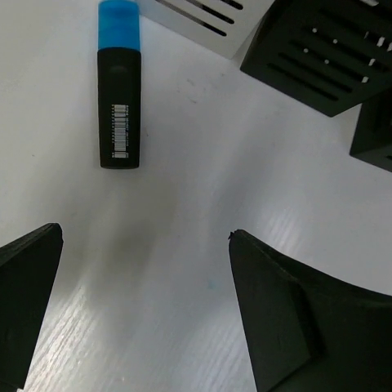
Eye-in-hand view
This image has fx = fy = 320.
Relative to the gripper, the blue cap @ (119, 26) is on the left.
